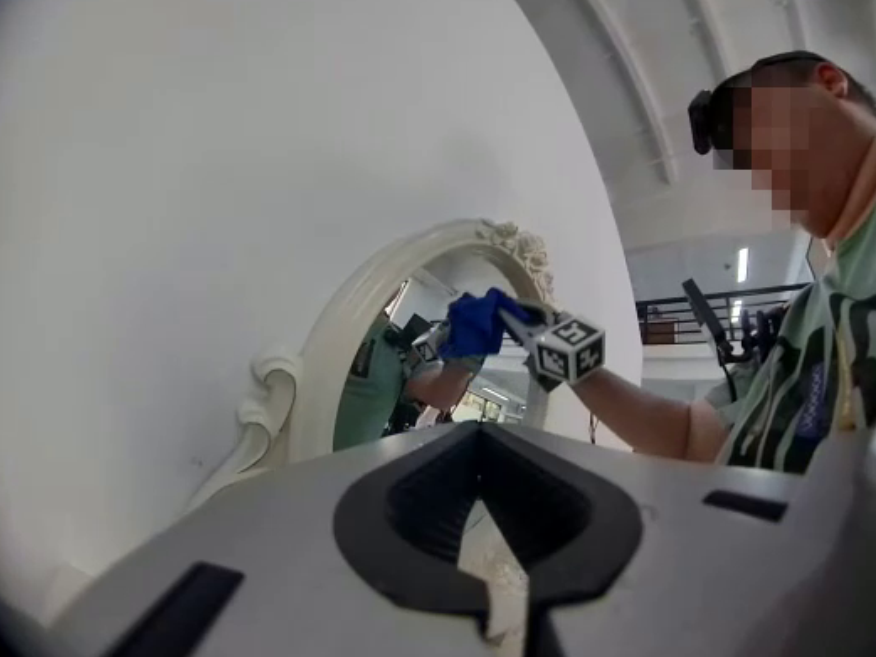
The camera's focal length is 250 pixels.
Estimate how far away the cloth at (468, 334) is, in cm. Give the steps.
Real span ~ 15.8 cm
Endpoints: (444, 357), (508, 296)
Span in pixels = sqrt((508 - 444)**2 + (357 - 296)**2) = 88 px
Distance from the camera = focal length * real span / span in pixels = 250 * 15.8 / 88 = 44.9 cm
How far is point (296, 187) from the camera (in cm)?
27.5
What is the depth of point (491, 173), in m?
0.58
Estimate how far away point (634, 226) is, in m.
5.38
